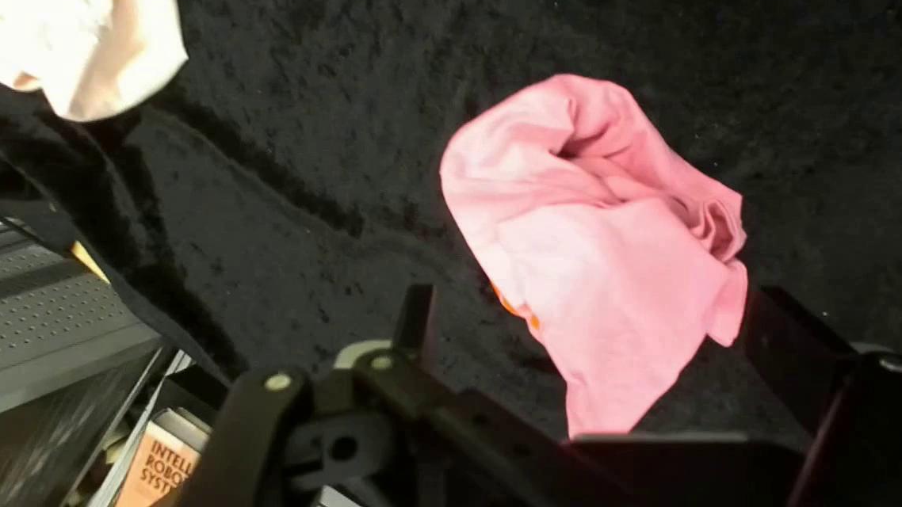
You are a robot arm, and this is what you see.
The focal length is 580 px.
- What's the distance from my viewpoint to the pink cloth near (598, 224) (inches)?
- 10.7 in
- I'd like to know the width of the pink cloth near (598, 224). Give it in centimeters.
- 13.5 cm
